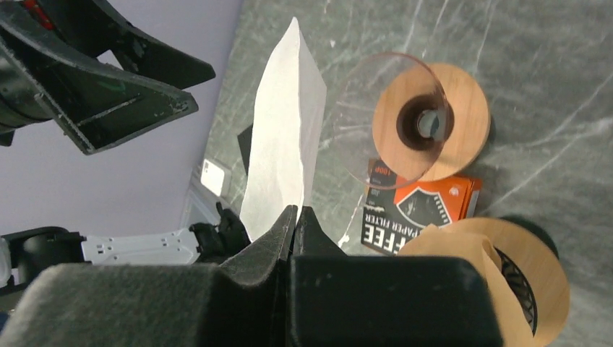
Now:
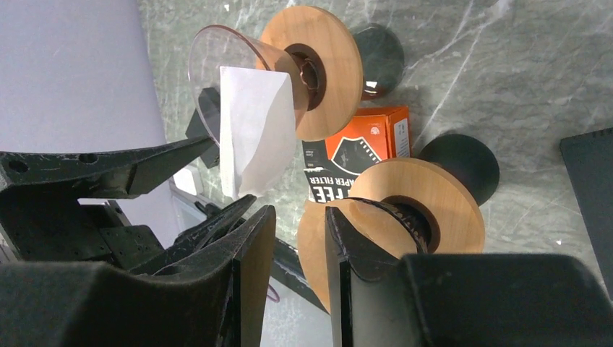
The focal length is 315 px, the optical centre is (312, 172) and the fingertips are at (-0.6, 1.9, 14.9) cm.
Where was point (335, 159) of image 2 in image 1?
[400, 205]
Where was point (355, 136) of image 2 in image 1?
[430, 190]
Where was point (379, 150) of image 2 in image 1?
[451, 209]
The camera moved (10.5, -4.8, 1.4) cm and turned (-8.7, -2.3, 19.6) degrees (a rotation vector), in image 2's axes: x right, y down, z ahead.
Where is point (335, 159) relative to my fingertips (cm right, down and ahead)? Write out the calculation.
Match in image 1: (400, 205)
Lens distortion: small
With the camera's turn undone = (400, 205) rotated by (8.7, 2.3, -19.6) degrees = (412, 124)
Shift in x = 412 - 335 = 77 px
Pixels from centre = 412 - 312 = 100 px
Depth = (focal length * move right - pixels from centre * move ahead) / shift = (315 * 10.5 - 100 * 1.4) / 77 = (3307.5 - 140) / 77 = 3167.5 / 77 = 41.1 cm
Right of the camera = (x - centre x) * depth / focal length = (335 - 312) * 41.1 / 315 = 3.0 cm
Down from the camera = (y - centre y) * depth / focal length = (159 - 172) * 41.1 / 315 = -1.7 cm
Offset = (right, down, depth) - fingertips = (3.0, -1.7, 41.1) - (-0.6, 1.9, 14.9) = (3.6, -3.6, 26.2) cm
Between the fingers? no
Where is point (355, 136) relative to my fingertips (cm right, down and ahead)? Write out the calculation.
Match in image 1: (430, 190)
Lens distortion: small
With the camera's turn undone = (430, 190) rotated by (8.7, 2.3, -19.6) degrees = (437, 99)
Shift in x = 437 - 355 = 82 px
Pixels from centre = 437 - 312 = 125 px
Depth = (focal length * move right - pixels from centre * move ahead) / shift = (315 * 10.5 - 125 * 1.4) / 82 = (3307.5 - 175) / 82 = 3132.5 / 82 = 38.2 cm
Right of the camera = (x - centre x) * depth / focal length = (355 - 312) * 38.2 / 315 = 5.2 cm
Down from the camera = (y - centre y) * depth / focal length = (136 - 172) * 38.2 / 315 = -4.4 cm
Offset = (right, down, depth) - fingertips = (5.2, -4.4, 38.2) - (-0.6, 1.9, 14.9) = (5.8, -6.3, 23.3) cm
Between the fingers? no
